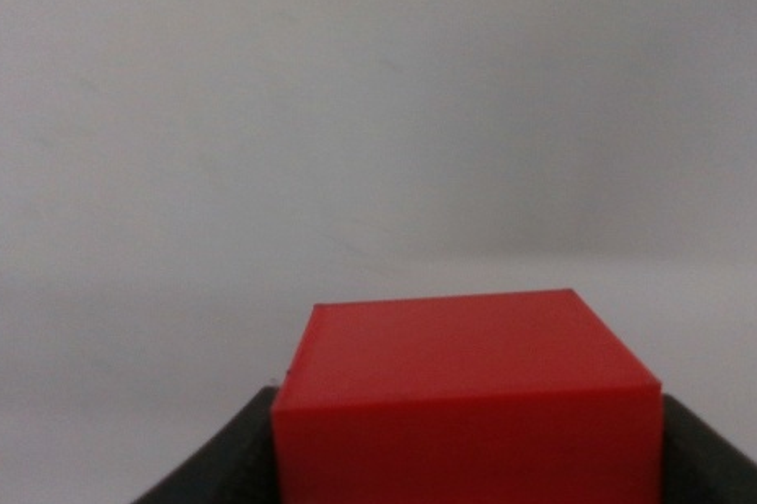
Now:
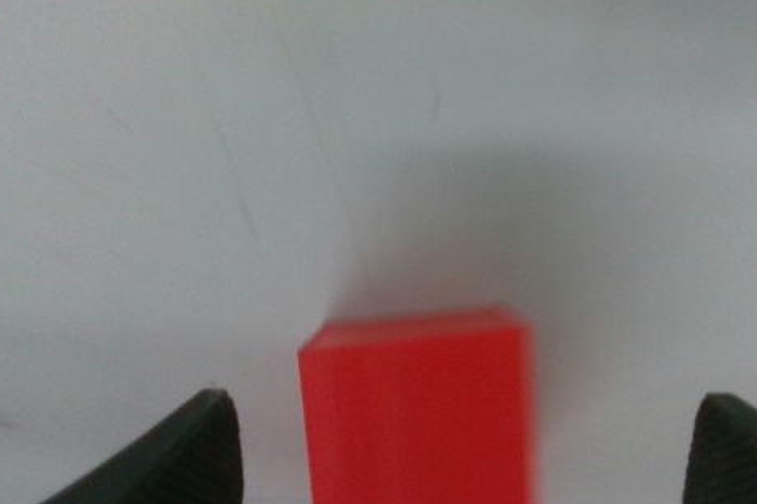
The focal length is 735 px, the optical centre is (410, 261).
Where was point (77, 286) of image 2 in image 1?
[50, 240]
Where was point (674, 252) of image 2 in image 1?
[616, 201]
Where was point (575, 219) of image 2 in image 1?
[519, 171]
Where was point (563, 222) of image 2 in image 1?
[508, 174]
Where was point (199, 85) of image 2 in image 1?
[159, 48]
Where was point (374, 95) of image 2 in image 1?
[325, 55]
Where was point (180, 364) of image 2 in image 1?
[147, 312]
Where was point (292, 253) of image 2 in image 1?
[251, 207]
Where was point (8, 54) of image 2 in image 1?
out of view
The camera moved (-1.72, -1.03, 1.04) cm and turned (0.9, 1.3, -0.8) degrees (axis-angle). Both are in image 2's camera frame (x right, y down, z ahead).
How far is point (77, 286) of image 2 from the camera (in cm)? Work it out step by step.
Match in image 1: (50, 240)
Lens distortion: small
Corrected for the turn = (50, 240) rotated by (-0.9, -1.3, 0.8) degrees = (29, 246)
Disparity in x = 29 - 77 = -48 px
Pixels from centre = 29 - 410 = -381 px
Depth = (focal length * move right - pixels from centre * move ahead) / disparity = (735 * (-1.72) - (-381) * 1.04) / (-48) = (-1264.2 - (-396.24)) / (-48) = -867.96 / (-48) = 18.1 cm
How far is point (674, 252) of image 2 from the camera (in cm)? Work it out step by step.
Match in image 1: (616, 201)
Lens distortion: small
Corrected for the turn = (616, 201) rotated by (-0.9, -1.3, 0.8) degrees = (599, 216)
Disparity in x = 599 - 674 = -75 px
Pixels from centre = 599 - 410 = 189 px
Depth = (focal length * move right - pixels from centre * move ahead) / disparity = (735 * (-1.72) - 189 * 1.04) / (-75) = (-1264.2 - 196.56) / (-75) = -1460.76 / (-75) = 19.5 cm
